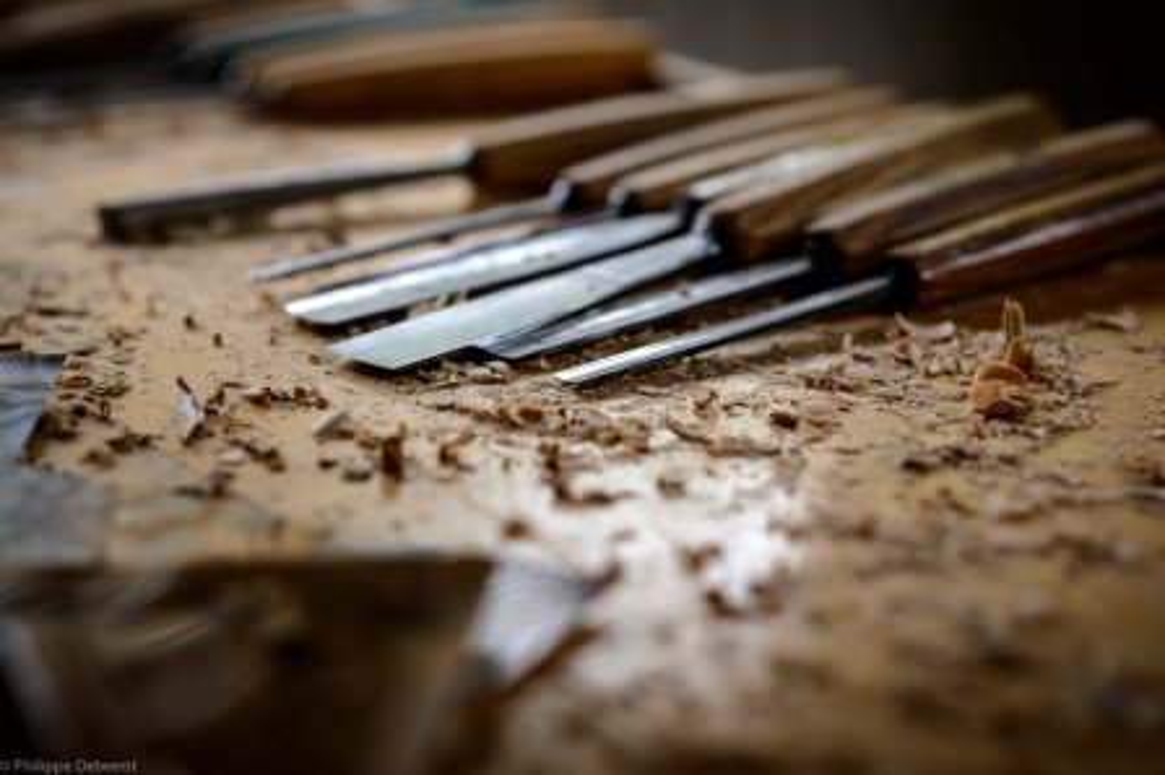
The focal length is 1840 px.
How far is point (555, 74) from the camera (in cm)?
63.4
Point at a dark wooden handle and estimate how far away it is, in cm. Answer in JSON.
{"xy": [458, 71], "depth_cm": 63.8}
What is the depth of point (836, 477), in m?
0.385
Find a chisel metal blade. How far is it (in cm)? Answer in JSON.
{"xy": [484, 266], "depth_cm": 47.2}
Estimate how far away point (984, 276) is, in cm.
46.0
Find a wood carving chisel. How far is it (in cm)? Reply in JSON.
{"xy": [479, 154], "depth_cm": 54.0}
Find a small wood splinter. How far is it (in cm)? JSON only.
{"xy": [1007, 373], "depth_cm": 41.8}
